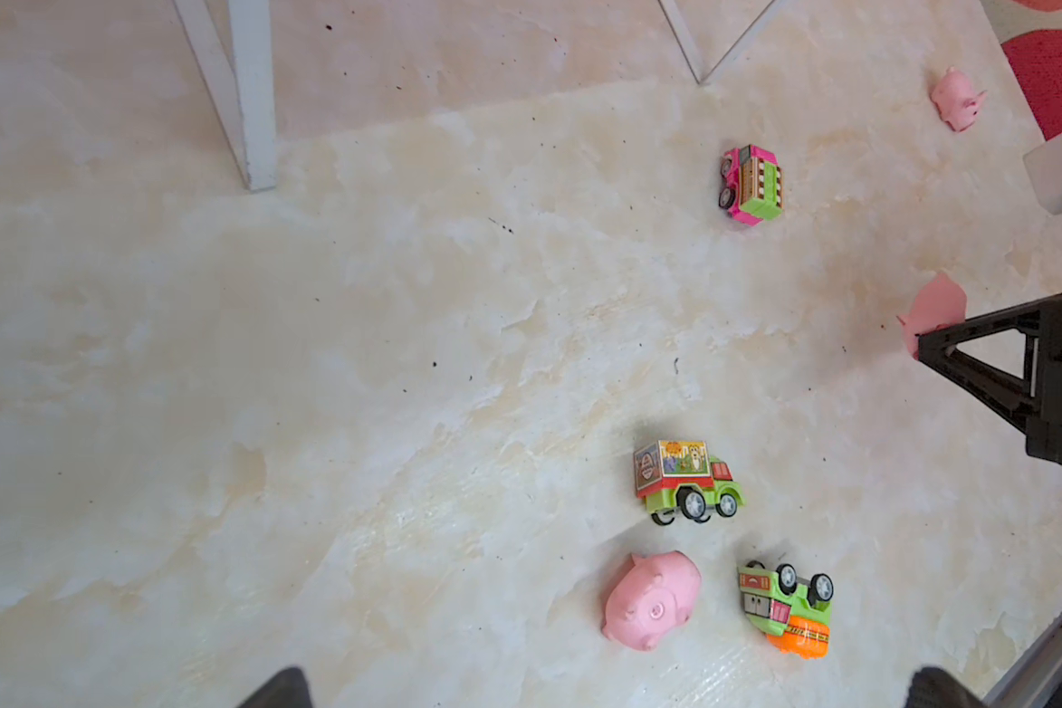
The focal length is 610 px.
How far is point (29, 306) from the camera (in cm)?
22.9
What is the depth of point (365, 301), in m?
0.283
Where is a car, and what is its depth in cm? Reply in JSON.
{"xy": [785, 603], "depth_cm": 30.7}
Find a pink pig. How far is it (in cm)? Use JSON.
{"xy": [653, 599], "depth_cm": 27.6}
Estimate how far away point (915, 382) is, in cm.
43.4
